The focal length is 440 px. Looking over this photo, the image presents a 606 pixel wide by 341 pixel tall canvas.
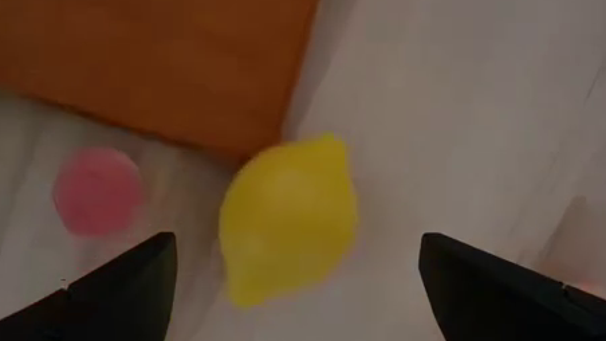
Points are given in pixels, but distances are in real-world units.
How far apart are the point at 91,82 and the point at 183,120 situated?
0.033 meters

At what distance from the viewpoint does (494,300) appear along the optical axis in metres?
0.081

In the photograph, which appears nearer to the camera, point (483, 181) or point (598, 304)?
point (598, 304)

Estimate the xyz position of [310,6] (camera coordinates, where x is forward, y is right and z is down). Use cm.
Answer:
(15.1, 0.2, -5.6)

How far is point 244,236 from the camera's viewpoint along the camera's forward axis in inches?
5.05

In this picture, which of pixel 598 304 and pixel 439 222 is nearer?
pixel 598 304

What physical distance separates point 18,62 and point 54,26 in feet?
0.055

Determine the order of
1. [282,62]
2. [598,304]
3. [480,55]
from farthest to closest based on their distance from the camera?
1. [480,55]
2. [282,62]
3. [598,304]

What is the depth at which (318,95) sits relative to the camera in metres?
0.162

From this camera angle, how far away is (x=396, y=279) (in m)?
0.171

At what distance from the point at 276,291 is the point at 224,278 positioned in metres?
0.033

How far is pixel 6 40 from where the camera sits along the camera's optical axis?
0.436ft

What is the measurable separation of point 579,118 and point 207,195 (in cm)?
14.6

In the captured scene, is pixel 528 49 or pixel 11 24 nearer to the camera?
pixel 11 24

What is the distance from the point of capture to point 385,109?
0.545 ft

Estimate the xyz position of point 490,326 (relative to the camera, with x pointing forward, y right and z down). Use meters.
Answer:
(0.083, 0.034, 0.029)

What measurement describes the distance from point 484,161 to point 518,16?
0.181 ft

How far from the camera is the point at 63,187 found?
0.133 metres

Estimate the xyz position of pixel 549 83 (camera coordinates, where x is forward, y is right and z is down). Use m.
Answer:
(0.174, 0.093, -0.033)

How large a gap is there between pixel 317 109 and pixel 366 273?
0.065 m

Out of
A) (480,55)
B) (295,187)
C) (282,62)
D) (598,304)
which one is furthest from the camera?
(480,55)

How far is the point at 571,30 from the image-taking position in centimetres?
17.5

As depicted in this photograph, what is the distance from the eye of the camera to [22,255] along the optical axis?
0.152 metres
